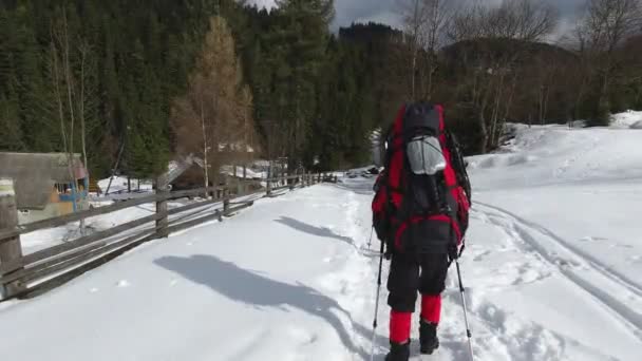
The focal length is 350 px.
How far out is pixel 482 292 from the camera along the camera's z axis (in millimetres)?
3783

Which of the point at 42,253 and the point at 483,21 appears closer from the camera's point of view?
the point at 42,253

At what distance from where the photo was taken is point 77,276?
14.7 feet

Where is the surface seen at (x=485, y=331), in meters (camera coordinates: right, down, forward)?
(1.45, 1.34, 3.07)

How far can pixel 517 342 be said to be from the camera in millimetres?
2904

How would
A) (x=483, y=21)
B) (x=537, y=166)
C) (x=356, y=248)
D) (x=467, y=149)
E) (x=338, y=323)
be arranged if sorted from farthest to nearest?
(x=467, y=149), (x=483, y=21), (x=537, y=166), (x=356, y=248), (x=338, y=323)

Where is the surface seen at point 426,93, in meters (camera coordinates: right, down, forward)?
(6.15, -5.10, 20.41)

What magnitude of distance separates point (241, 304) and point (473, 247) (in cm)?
395

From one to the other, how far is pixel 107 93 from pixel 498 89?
5899cm

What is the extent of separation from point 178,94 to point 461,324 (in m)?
28.3

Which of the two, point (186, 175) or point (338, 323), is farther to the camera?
point (186, 175)

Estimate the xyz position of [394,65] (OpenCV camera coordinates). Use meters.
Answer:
(4.79, -7.47, 22.72)

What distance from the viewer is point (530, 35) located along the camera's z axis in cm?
2295

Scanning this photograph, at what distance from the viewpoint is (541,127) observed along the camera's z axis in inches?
1073

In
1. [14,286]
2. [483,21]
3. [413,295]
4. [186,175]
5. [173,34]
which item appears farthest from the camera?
[173,34]

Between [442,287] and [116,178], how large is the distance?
6390 cm

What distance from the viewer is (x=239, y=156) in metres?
22.1

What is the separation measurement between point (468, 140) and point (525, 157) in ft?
29.0

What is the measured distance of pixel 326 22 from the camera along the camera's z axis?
26641mm

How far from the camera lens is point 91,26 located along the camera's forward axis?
201ft

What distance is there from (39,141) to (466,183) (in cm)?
5096

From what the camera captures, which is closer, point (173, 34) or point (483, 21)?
point (483, 21)

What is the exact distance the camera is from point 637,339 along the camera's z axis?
2.85 meters
